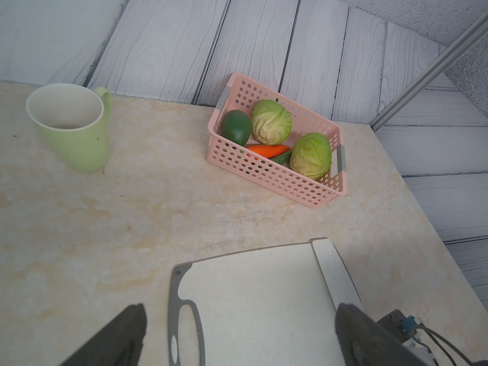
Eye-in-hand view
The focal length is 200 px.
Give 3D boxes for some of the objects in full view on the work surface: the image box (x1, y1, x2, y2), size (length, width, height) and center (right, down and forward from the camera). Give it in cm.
light green mug: [26, 84, 112, 173]; [8.9, 8.0, 9.9]; [-23.9, -6.8, 29.4] cm

